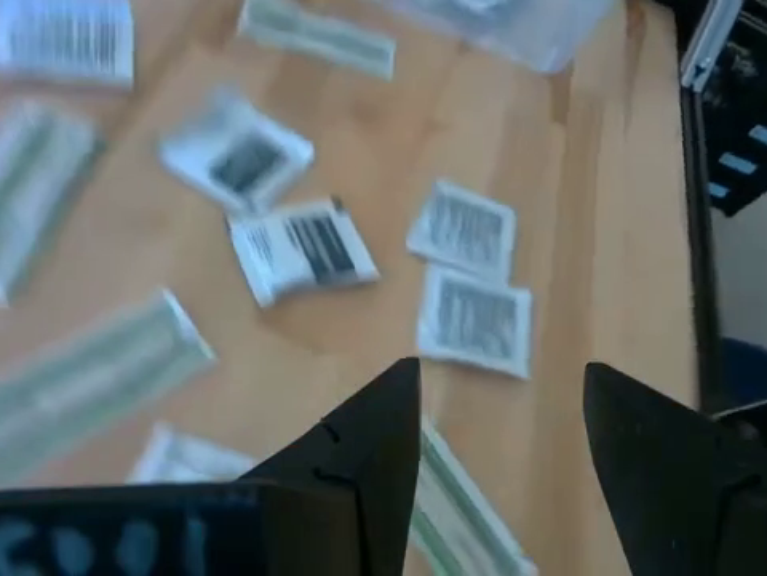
> Which way is the strip located at (457,504) from the hand, and how far along each of the hand's axes? No need to be exact.
Should be 12 mm to the left, 100 mm down and 74 mm forward.
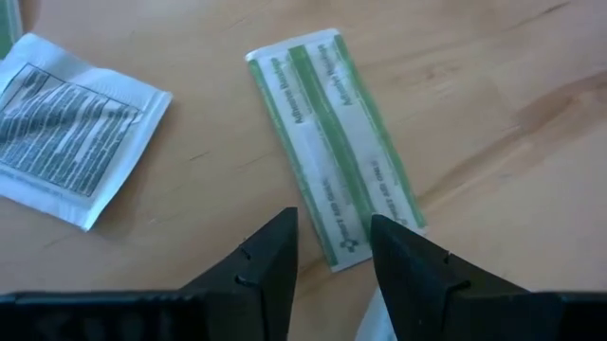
> Which way is the square white packet located at (73,127) from the hand, and how far along each of the hand's axes? No need to be exact.
Should be 91 mm to the left, 34 mm up and 8 mm forward.
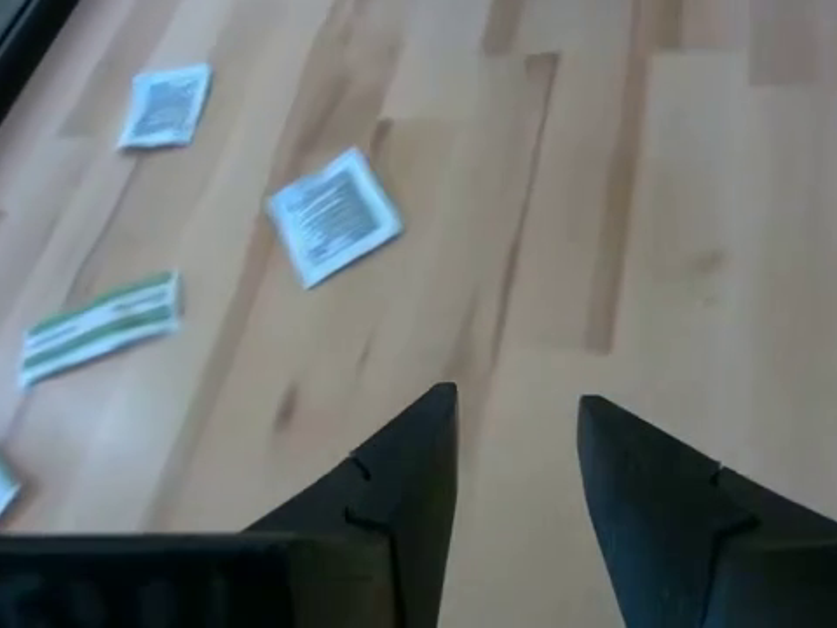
> Which way is the white packet from the hand, and how far along each of the hand's axes? No need to be exact.
Should be 71 mm to the left, 11 mm up and 174 mm forward.
